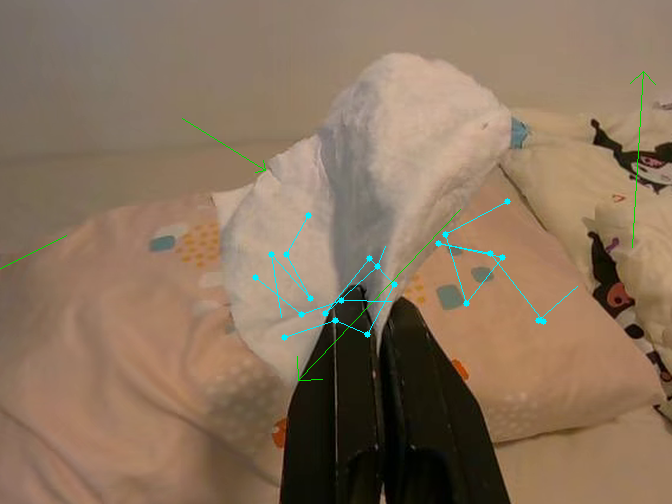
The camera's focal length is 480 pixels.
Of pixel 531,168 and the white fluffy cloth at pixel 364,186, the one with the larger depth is pixel 531,168.
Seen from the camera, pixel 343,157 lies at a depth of 5.3 inches.
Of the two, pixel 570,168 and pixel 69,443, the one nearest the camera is pixel 69,443.
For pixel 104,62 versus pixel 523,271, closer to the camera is pixel 523,271.
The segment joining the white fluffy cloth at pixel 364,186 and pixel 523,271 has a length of 15.8 inches.
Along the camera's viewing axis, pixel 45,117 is 34.9 inches out.
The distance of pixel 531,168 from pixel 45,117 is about 35.3 inches.
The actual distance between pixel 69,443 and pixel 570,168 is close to 31.9 inches.
